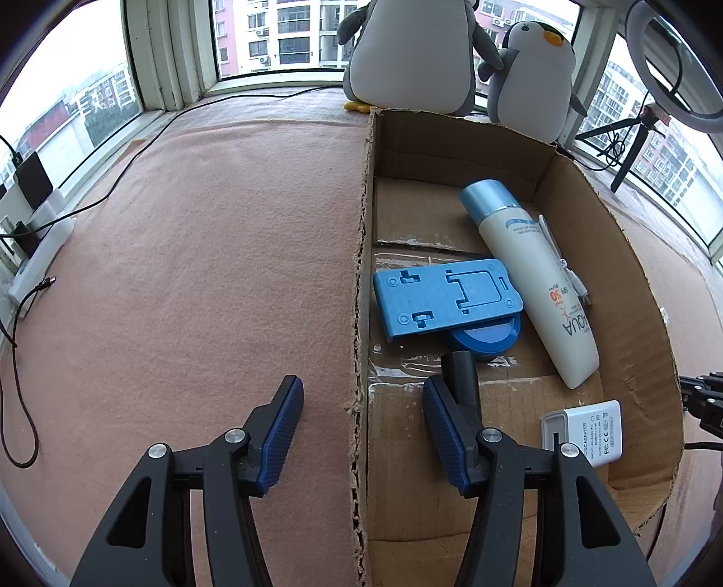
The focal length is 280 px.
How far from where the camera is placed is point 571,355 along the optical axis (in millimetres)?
119

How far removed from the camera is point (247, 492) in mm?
63

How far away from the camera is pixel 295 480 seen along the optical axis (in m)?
0.107

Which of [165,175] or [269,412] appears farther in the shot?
[165,175]

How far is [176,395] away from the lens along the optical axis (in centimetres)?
11.9

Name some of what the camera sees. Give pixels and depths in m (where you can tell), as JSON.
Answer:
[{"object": "white sunscreen bottle", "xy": [533, 276], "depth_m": 0.135}, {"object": "short black tube", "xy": [461, 375], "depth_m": 0.114}, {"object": "cardboard box", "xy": [632, 289]}, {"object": "white power adapter", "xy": [587, 431], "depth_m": 0.092}, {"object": "blue plastic plate", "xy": [445, 296], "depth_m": 0.134}]

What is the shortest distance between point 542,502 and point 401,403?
78 mm

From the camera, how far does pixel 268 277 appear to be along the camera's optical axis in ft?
0.522

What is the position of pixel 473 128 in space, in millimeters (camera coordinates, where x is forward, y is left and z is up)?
(168, -84, 137)

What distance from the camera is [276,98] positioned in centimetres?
33.0

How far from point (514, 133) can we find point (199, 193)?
0.883 feet

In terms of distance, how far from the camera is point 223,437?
0.074 m

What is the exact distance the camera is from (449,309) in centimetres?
13.0

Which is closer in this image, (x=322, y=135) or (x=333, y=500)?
(x=333, y=500)

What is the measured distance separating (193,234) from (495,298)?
0.673 ft

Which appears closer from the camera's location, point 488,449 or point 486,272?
point 488,449

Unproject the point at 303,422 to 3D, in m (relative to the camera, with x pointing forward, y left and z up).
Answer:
(0.121, 0.028, -0.054)

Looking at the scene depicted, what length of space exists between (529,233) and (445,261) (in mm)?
57
